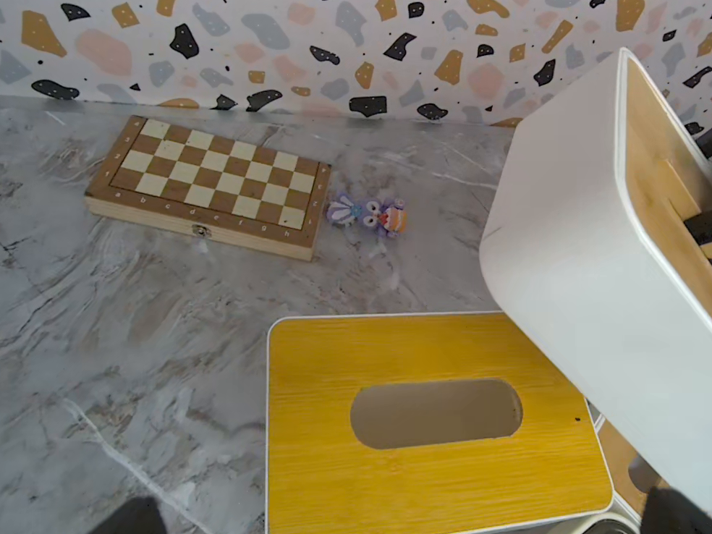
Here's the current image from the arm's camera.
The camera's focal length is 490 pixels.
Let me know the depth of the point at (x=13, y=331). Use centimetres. 48.9 cm.
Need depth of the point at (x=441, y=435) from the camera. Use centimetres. 29.7 cm.
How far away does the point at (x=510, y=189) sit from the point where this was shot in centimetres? 19.1 cm.
